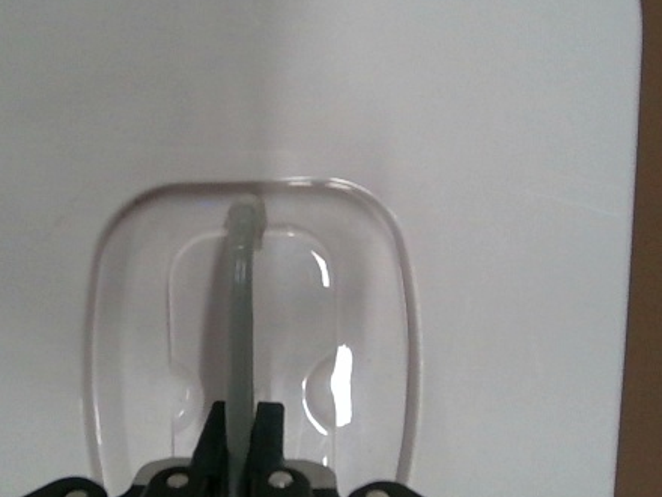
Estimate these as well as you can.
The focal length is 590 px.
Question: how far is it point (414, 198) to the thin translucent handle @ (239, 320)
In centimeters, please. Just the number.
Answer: 7.1

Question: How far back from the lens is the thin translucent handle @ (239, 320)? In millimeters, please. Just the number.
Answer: 172

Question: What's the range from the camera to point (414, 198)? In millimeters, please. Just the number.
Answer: 197

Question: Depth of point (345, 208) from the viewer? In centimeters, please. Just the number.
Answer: 19.7

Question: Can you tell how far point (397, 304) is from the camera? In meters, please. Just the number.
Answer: 0.205

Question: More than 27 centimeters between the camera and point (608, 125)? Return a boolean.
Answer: false

